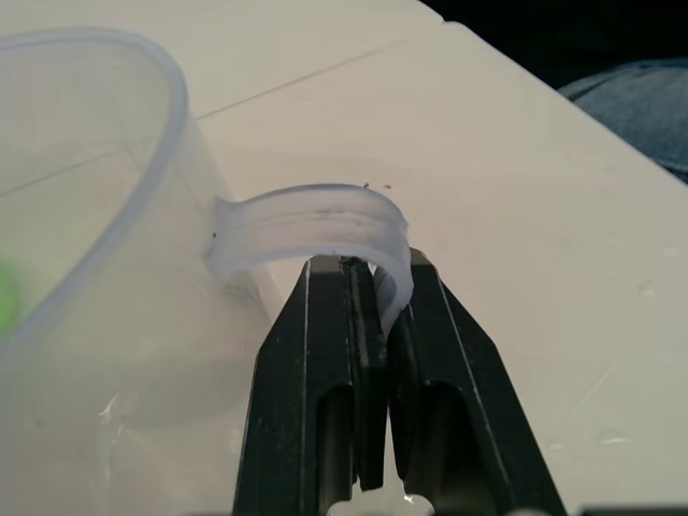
Work out how far the point at (x=665, y=251) is from the camera's viewpoint. Answer in a sentence.
=> The camera is 19.5 cm from the point at (x=665, y=251).
what is distance of the point at (x=373, y=472) to the camera
Tell me briefly.
=> 6.6 cm.
Quick one: depth of the point at (x=347, y=264)? Answer in a sentence.
=> That's 7.4 cm.
Which of the point at (x=412, y=283) and the point at (x=600, y=238) is at the greater distance from the camera? Tell me briefly.
=> Probably the point at (x=600, y=238).
How far away from the viewer does the point at (x=347, y=497) sit? Answer in a sentence.
=> It's roughly 6.5 cm from the lens.
